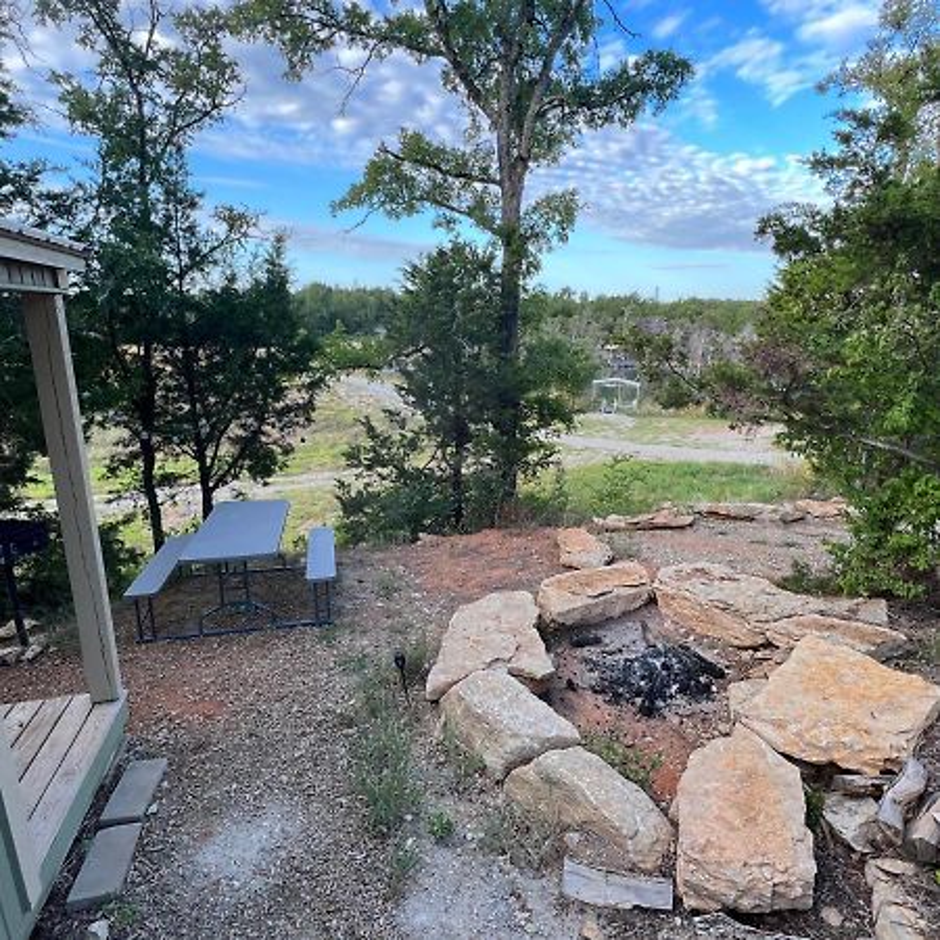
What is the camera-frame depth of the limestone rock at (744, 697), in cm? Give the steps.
Opposite edges: (764, 678), (732, 720)
Actual size across the line of sight ≈ 23.9 cm
Apparent size = sqrt((764 - 732)^2 + (720 - 678)^2) = 53 px
Focal length ≈ 640 px
Depth = focal length * actual size / apparent size = 640 * 23.9 / 53 = 288.6 cm
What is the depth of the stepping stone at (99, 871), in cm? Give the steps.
Opposite edges: (141, 823), (69, 908)
Actual size across the line of sight ≈ 37.4 cm
Apparent size = sqrt((141 - 69)^2 + (908 - 823)^2) = 111 px
Depth = focal length * actual size / apparent size = 640 * 37.4 / 111 = 215.6 cm
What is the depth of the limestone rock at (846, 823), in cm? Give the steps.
Opposite edges: (861, 796), (861, 853)
Actual size across the line of sight ≈ 19.8 cm
Apparent size = 853 - 796 = 57 px
Depth = focal length * actual size / apparent size = 640 * 19.8 / 57 = 222.3 cm
